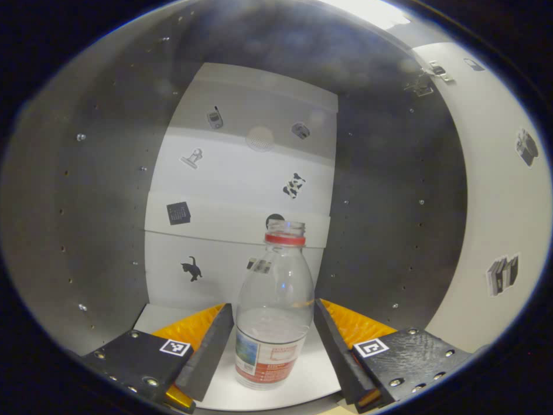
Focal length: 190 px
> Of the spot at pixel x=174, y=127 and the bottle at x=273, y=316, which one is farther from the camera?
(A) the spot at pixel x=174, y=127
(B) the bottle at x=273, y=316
A
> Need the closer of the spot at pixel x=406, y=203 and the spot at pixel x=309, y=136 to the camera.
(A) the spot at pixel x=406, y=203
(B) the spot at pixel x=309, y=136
A
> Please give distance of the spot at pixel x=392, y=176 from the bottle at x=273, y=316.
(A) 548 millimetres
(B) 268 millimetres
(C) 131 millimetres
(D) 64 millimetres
B
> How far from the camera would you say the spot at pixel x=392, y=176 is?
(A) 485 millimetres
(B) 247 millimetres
B
